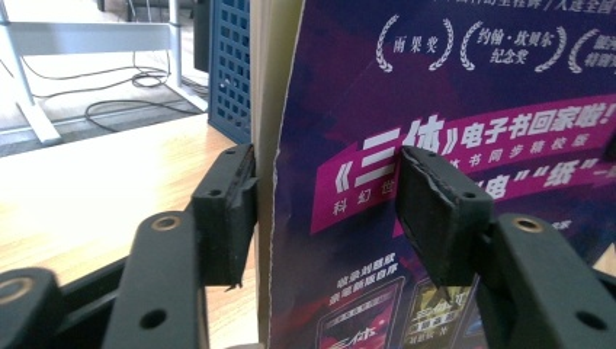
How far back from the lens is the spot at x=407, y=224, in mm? ~96 millimeters.
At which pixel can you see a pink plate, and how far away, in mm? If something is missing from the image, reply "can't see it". can't see it
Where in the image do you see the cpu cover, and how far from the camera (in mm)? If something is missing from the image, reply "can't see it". can't see it
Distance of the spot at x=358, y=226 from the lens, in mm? ~105 millimeters.
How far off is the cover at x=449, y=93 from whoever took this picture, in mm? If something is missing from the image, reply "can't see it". ~111 millimeters.
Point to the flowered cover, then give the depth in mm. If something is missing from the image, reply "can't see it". can't see it
